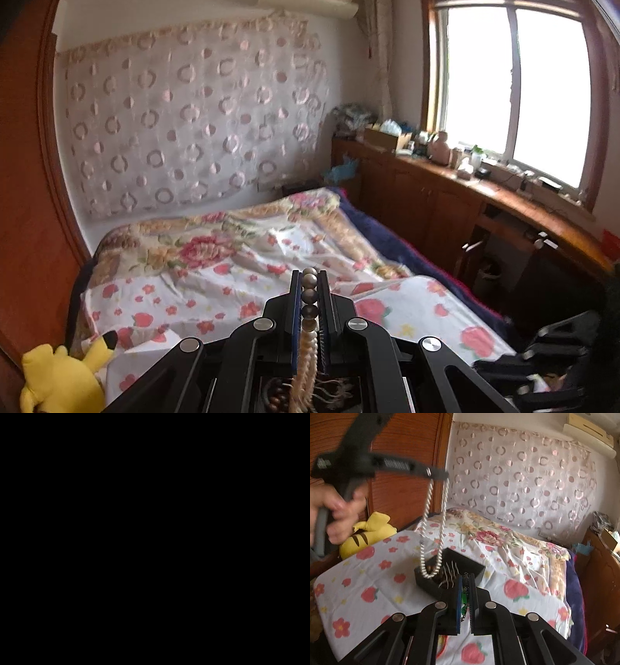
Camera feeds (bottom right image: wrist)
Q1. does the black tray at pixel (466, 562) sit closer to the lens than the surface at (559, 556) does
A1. yes

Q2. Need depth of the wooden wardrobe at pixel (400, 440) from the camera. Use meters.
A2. 0.73 m

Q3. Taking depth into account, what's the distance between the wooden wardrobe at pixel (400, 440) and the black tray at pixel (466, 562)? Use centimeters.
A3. 101 cm

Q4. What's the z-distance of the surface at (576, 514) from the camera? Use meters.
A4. 1.46 m

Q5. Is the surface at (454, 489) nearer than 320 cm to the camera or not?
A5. yes

